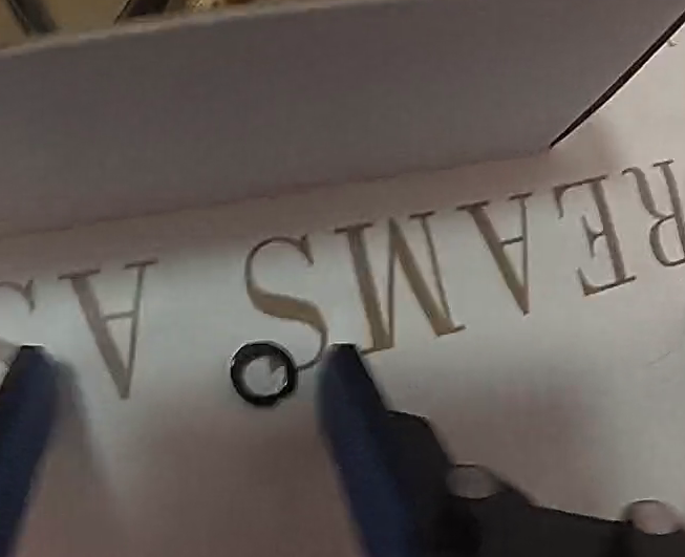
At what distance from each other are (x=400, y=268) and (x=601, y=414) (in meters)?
0.06

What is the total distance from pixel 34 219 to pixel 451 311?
3.58 inches

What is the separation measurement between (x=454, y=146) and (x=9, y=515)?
0.11m

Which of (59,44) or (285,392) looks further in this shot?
(285,392)

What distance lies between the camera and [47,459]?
0.12m

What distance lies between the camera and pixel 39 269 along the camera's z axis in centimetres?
12.5

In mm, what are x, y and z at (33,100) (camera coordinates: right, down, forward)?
(-40, -23, 75)

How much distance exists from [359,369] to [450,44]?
0.188 feet

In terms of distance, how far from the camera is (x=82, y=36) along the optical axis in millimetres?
65

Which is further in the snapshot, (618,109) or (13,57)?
(618,109)

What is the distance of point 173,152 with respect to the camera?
0.340ft

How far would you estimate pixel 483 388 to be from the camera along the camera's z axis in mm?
140

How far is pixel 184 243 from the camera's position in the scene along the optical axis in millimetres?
133

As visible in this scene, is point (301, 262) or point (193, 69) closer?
point (193, 69)

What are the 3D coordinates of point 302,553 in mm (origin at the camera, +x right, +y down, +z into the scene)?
(-6, 57, 124)

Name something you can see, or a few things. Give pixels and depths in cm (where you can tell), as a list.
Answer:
- black ring [261, 376]
- box [138, 150]: 9.9 cm

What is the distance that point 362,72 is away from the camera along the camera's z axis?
9.2 cm

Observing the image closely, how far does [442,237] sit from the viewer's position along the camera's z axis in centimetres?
14.6
